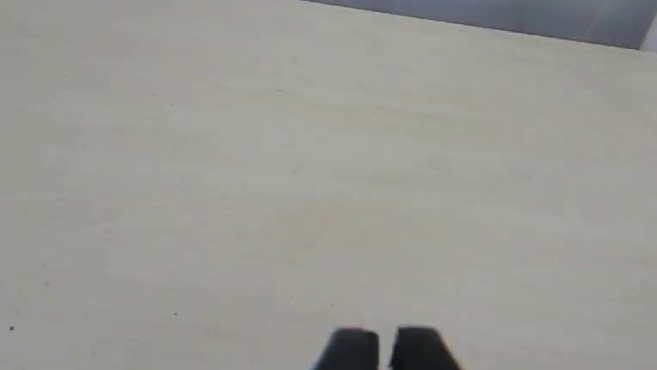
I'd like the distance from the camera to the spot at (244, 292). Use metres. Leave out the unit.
0.370
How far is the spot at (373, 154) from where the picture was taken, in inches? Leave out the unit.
19.3
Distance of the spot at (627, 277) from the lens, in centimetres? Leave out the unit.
41.7
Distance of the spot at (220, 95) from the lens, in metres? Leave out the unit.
0.526
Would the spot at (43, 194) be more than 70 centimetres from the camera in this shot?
no
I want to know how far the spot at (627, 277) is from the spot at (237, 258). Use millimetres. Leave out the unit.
214
